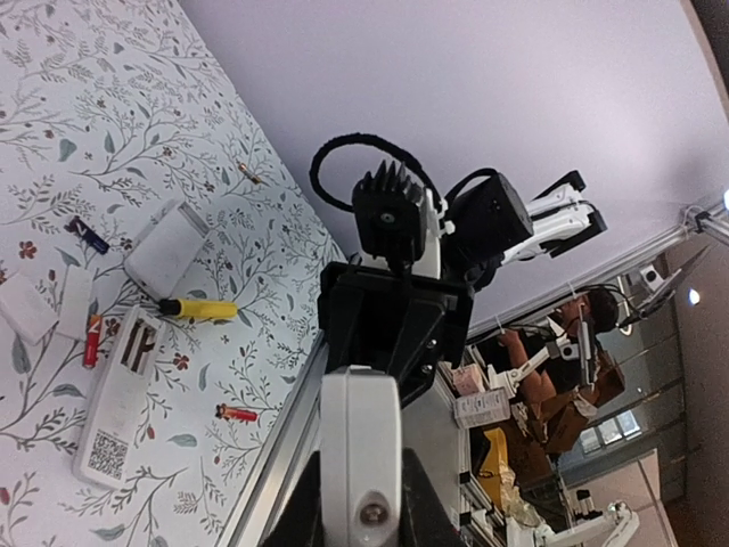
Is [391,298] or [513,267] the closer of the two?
[391,298]

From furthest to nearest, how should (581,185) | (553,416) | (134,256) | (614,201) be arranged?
(553,416)
(614,201)
(581,185)
(134,256)

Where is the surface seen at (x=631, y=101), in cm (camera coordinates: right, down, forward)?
(53.9, -33.2, 59.8)

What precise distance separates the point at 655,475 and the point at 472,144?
3694 millimetres

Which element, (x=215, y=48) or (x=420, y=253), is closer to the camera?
(x=420, y=253)

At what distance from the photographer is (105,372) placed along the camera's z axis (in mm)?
237

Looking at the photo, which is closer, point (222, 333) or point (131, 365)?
point (131, 365)

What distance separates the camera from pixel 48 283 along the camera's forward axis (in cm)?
23.3

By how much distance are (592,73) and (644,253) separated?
1.306 feet

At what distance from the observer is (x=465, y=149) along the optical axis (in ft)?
2.306

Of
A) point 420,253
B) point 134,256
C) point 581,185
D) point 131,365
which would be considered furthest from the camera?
point 581,185

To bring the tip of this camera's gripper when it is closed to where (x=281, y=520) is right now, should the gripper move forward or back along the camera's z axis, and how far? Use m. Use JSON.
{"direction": "back", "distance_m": 0.032}

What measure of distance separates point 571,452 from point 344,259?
504.6 centimetres

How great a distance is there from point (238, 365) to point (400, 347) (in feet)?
0.798

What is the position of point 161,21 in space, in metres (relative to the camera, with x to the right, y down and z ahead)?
(-0.353, -0.436, 0.527)

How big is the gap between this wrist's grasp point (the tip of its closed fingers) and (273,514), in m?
0.306

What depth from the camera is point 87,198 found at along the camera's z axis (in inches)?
11.65

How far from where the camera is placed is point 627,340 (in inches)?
144.42

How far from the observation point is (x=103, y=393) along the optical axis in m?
0.222

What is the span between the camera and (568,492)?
278.2 centimetres

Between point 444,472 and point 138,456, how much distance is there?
647 mm

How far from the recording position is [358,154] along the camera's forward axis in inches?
28.86

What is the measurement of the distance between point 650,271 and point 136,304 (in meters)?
0.931

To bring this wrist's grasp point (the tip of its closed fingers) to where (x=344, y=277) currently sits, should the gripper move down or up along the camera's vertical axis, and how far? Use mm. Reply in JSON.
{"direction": "up", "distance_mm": 46}

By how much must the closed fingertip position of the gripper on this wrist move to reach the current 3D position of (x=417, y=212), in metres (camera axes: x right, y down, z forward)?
(0.027, -0.080, 0.096)

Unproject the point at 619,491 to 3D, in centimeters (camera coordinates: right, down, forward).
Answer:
(235.0, 203.3, 260.4)

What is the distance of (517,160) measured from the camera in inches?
27.23
